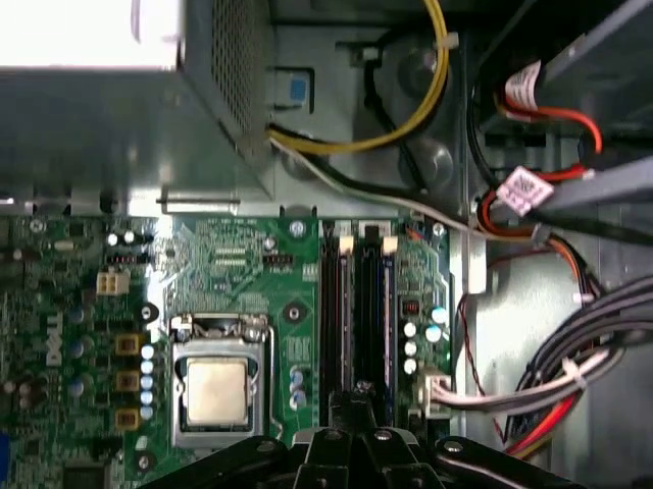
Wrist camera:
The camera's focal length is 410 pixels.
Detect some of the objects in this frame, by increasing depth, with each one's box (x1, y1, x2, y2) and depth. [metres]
red cable: [505, 96, 603, 154], 0.144 m
yellow cable: [268, 0, 449, 155], 0.147 m
red cable: [537, 163, 586, 182], 0.148 m
black cable bundle: [504, 277, 653, 438], 0.153 m
yellow cable: [512, 435, 552, 459], 0.158 m
red cable: [506, 394, 576, 454], 0.158 m
green motherboard: [0, 216, 451, 489], 0.198 m

